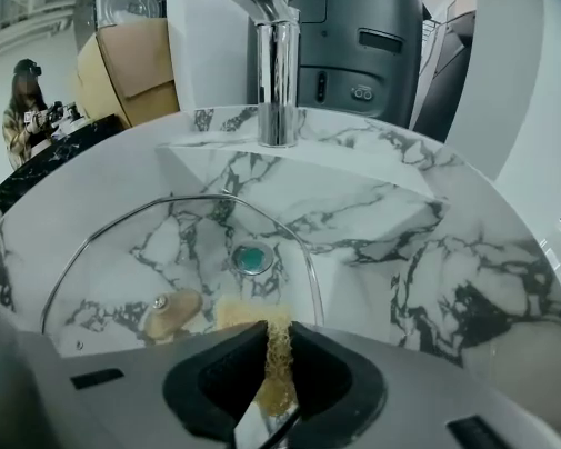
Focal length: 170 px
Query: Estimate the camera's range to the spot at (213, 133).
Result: 9.8 in
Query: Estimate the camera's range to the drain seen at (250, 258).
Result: 8.9 in
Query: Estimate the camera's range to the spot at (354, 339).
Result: 2.7 in
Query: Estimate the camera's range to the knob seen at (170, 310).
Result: 5.3 in
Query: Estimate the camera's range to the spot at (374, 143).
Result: 7.2 in
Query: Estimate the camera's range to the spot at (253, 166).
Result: 7.2 in
